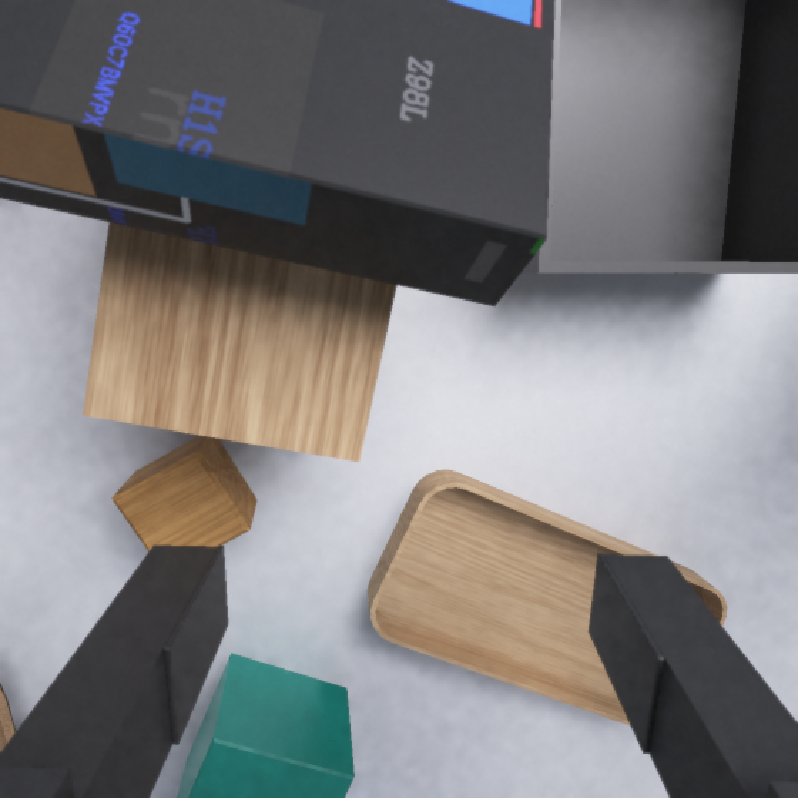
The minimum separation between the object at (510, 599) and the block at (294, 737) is 3.3 centimetres.
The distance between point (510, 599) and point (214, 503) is 12.8 centimetres.
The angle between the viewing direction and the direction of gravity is 13 deg.
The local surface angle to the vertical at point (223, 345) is 90 deg.
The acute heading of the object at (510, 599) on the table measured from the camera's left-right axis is 25 deg.
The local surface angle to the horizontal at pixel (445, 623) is 0 deg.
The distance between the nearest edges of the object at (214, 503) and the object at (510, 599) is 5.3 centimetres.
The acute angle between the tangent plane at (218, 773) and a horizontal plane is 0 deg.
